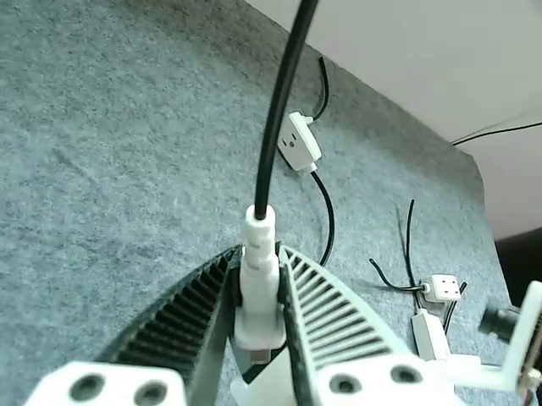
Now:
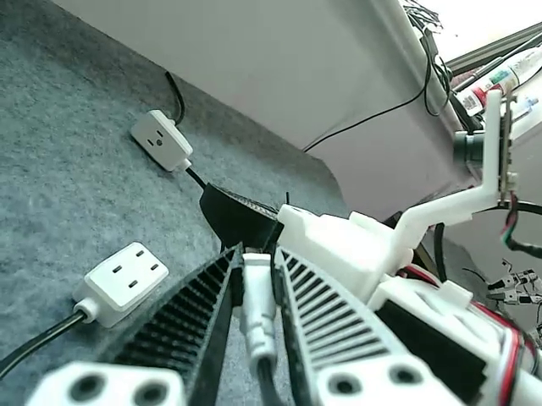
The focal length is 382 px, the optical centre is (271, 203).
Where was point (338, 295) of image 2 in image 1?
on the gripper
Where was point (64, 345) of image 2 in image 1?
hidden
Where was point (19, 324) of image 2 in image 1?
hidden
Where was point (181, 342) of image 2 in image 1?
on the gripper
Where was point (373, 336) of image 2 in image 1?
on the gripper
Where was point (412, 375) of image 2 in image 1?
on the gripper
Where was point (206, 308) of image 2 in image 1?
on the gripper
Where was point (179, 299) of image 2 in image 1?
on the gripper
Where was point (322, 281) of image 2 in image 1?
on the gripper
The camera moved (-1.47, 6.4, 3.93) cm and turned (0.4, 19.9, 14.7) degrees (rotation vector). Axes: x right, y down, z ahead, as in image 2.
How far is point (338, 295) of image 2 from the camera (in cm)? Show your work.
Match in image 1: it moves with the camera, so can't triangulate
Estimated depth ≈ 10.3 cm
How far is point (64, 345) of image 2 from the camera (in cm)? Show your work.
Match in image 1: hidden, so can't triangulate
Estimated depth ≈ 21.3 cm
